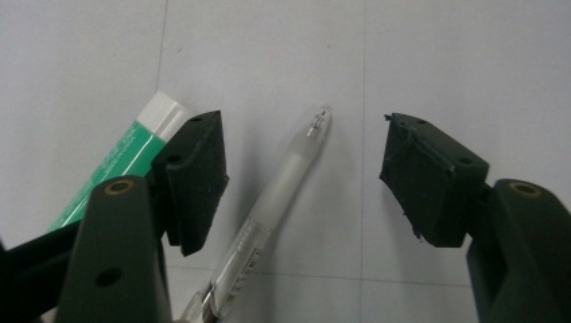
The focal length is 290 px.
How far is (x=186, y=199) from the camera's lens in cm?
7.5

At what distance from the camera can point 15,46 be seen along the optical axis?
0.134 meters

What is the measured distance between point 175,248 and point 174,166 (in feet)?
0.208

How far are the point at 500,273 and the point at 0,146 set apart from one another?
0.617ft

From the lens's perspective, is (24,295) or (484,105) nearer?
(24,295)

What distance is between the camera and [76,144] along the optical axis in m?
0.128

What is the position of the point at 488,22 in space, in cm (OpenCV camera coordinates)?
(9.2, -6.3, 13.1)

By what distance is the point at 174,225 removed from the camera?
7.8cm

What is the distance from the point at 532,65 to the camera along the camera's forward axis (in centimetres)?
12.8

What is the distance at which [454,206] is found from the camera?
0.075 meters

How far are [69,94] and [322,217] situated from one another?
0.125 metres

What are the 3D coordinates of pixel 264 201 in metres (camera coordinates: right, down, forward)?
(-0.009, 0.016, 0.120)

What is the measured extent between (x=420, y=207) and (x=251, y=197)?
66 millimetres

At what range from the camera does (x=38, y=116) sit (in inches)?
5.11

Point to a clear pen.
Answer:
(270, 207)

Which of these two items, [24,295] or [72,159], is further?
[72,159]

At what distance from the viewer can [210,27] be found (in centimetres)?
13.3
